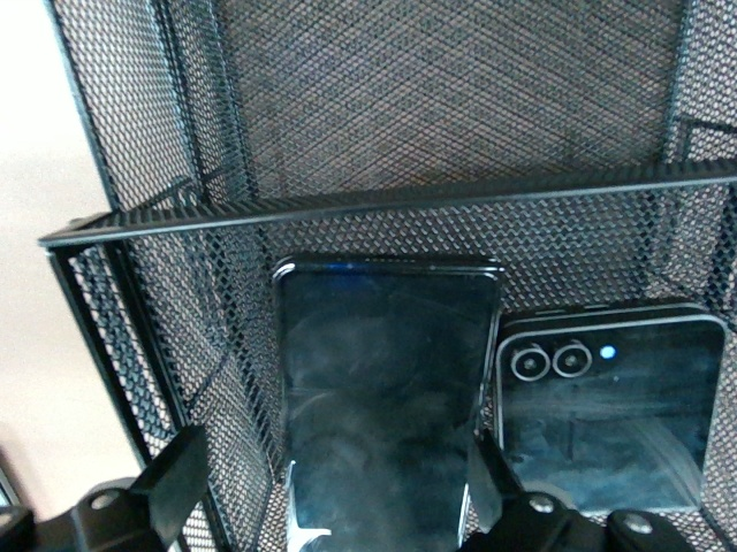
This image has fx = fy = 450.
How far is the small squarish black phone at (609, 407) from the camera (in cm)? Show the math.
Actual span ≈ 7.0 cm
Edges: (497, 411), (713, 405)
Apparent span = √((713 - 497)² + (411 - 405)²) = 216 px
Depth = focal length × actual span / apparent span = 450 × 7.0 / 216 = 14.6 cm
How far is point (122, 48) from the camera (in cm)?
15.1
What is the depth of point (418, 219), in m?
0.27
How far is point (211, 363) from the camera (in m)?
0.20
